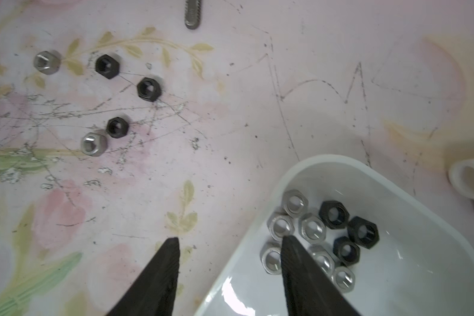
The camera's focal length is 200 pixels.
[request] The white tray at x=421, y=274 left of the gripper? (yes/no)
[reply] no
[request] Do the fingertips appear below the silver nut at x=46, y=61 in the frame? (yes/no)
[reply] Yes.
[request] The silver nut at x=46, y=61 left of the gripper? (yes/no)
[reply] yes
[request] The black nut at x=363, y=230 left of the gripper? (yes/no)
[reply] no
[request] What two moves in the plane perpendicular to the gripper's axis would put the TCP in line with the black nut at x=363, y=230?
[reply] Aligning the claw with the black nut at x=363, y=230 in the tool frame takes 13.4 centimeters to the right and 8.2 centimeters down.
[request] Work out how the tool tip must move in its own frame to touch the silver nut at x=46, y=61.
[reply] It's 23.2 centimeters to the left, 5.2 centimeters up and 20.2 centimeters forward.
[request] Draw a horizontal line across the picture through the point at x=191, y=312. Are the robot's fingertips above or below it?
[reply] In the picture, the robot's fingertips are above the point at x=191, y=312.
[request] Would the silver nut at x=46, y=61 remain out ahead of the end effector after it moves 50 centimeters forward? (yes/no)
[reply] no
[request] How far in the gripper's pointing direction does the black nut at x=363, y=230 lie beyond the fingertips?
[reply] Around 7.8 centimeters to go.
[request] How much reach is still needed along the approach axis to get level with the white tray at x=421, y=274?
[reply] 5.8 centimeters.
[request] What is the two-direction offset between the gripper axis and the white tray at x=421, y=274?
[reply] The alignment correction needed for the white tray at x=421, y=274 in the gripper frame is 18.8 centimeters to the right and 11.5 centimeters down.
